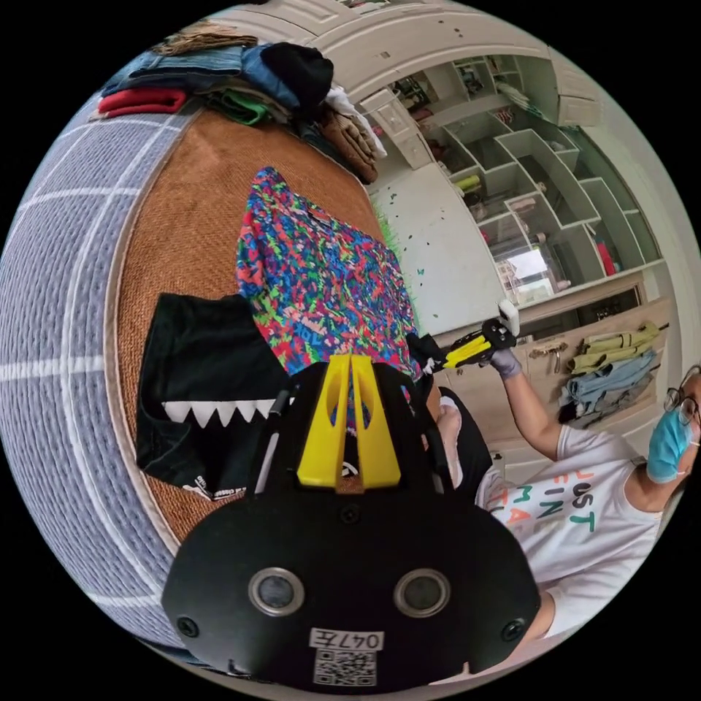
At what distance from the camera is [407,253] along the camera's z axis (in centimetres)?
233.4

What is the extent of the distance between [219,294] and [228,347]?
96 millimetres

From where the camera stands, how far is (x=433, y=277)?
7.273 ft

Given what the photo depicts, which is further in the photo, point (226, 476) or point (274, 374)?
point (274, 374)

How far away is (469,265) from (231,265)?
93.44 inches

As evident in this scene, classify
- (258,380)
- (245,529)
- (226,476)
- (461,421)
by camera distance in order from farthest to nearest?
(461,421), (258,380), (226,476), (245,529)

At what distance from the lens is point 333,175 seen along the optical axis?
750 mm

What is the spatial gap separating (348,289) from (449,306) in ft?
6.572

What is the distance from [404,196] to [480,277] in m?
1.462

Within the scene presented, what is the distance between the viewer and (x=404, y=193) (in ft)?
7.052

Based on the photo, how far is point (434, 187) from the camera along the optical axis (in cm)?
190.6

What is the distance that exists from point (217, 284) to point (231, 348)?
0.117 meters

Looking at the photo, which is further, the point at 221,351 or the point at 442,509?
the point at 221,351

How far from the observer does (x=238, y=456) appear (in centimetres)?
24.0

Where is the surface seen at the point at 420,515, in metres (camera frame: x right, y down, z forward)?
(0.019, 0.045, 0.046)

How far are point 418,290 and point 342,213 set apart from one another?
1.849m

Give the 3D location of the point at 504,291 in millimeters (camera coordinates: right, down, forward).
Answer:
(1603, -690, 1768)

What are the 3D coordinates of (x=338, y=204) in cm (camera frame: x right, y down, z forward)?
(-5.9, -62.8, 71.3)

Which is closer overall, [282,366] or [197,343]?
[197,343]

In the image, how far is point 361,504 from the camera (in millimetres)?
50

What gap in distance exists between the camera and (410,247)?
2292mm

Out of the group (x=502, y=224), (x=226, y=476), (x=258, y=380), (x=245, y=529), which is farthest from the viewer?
(x=502, y=224)

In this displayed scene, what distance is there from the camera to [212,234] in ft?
0.956
